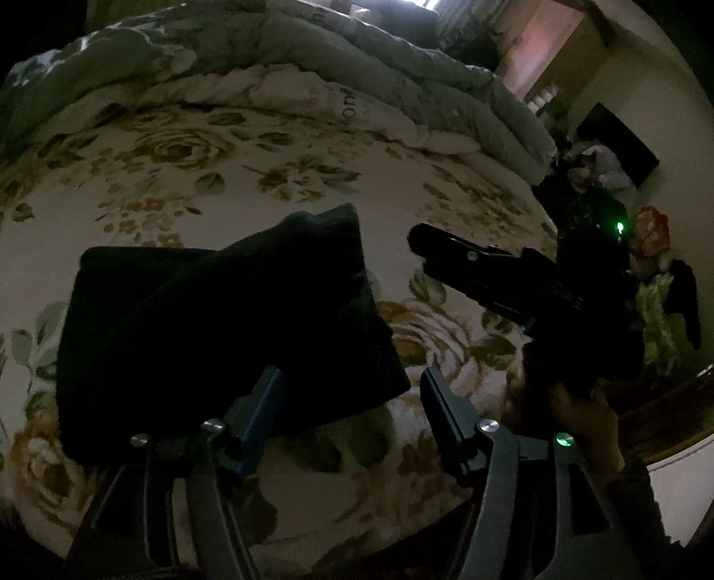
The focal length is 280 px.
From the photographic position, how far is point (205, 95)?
1.210 feet

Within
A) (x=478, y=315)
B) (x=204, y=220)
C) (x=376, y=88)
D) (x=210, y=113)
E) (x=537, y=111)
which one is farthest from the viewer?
(x=537, y=111)

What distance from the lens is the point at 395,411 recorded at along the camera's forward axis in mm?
216

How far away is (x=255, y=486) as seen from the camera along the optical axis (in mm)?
152

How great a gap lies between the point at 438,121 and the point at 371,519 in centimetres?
74.9

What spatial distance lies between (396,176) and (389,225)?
0.504ft

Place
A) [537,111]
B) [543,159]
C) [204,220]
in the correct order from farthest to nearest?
[537,111], [543,159], [204,220]

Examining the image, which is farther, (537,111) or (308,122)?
(537,111)

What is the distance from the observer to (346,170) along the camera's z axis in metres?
0.41

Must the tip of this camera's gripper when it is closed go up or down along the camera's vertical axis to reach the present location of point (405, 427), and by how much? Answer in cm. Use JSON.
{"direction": "down", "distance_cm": 7.3}

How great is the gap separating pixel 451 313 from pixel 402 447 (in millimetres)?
168

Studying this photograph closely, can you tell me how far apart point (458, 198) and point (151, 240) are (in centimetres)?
52.6

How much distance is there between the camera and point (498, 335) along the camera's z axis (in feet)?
1.04

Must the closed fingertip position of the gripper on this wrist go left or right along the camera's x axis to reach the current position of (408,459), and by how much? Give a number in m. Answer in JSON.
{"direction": "right", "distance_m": 0.049}

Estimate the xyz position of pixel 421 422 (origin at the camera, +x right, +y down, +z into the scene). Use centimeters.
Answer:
(6.1, 10.7, 21.9)

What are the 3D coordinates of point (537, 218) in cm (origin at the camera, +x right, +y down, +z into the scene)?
(52.6, -23.1, 62.0)

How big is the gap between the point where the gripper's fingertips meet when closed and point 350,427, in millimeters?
92

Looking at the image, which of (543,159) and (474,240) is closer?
(474,240)

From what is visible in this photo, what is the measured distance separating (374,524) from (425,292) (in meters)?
0.25

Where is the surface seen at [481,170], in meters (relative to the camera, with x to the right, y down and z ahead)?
(0.362, -0.360, 0.642)

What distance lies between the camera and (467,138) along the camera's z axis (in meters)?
0.59

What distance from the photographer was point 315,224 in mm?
154

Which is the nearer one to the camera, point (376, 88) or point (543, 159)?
point (376, 88)

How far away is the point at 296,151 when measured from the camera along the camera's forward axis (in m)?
0.39

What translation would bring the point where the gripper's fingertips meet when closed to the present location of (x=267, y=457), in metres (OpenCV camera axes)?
(-0.059, 0.076, 0.035)

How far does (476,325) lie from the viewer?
12.31 inches

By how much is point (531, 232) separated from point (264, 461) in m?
0.69
